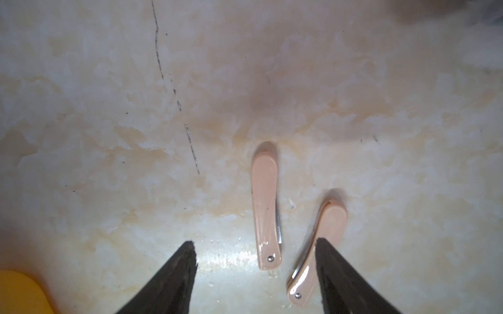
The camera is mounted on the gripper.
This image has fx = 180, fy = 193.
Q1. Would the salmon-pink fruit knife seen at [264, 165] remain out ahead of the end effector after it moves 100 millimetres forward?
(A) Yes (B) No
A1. B

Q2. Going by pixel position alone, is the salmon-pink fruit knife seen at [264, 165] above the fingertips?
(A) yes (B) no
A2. A

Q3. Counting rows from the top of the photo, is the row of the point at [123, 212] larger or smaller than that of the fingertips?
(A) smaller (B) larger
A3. A

